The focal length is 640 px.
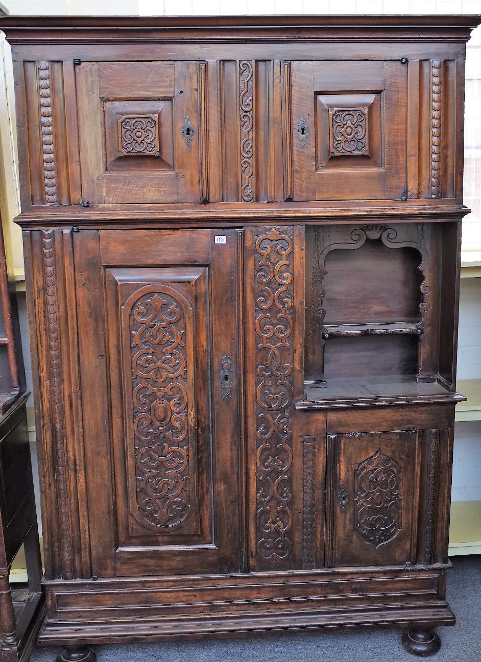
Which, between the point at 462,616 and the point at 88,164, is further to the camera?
the point at 462,616

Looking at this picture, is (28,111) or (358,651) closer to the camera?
(28,111)

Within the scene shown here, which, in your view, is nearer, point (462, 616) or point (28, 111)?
point (28, 111)

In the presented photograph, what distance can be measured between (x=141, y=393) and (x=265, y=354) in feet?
1.56

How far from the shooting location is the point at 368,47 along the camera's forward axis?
222 cm

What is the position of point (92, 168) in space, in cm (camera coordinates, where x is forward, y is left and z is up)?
(221, 51, 56)

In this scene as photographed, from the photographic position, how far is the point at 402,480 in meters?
2.47

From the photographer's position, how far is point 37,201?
2.22 metres

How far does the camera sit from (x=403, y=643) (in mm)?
2603

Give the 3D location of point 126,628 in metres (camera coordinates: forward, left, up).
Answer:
(2.43, 0.43, -1.14)

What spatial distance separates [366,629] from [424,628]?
26 centimetres

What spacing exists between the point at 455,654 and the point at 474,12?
2942 mm

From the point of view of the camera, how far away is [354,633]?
2.68 m

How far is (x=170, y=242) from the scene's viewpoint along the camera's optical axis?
2.25 metres

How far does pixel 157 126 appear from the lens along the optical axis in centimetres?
220

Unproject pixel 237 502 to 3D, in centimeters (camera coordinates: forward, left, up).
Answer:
(242, 1, -65)

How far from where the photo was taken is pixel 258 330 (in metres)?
2.32

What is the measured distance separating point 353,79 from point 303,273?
0.69 m

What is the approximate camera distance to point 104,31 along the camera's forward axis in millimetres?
2135

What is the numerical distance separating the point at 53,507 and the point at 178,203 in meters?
1.21

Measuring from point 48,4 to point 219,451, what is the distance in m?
2.05
